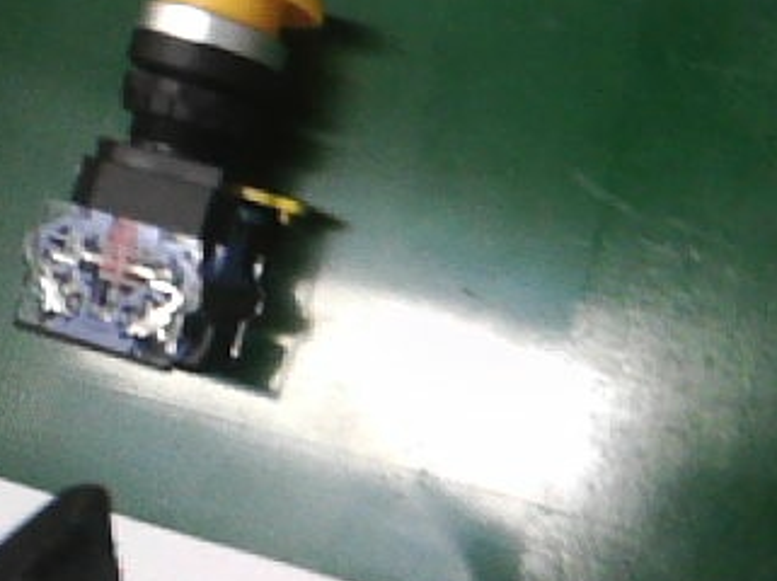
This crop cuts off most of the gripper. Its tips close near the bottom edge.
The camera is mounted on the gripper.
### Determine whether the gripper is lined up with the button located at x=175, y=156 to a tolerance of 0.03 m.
no

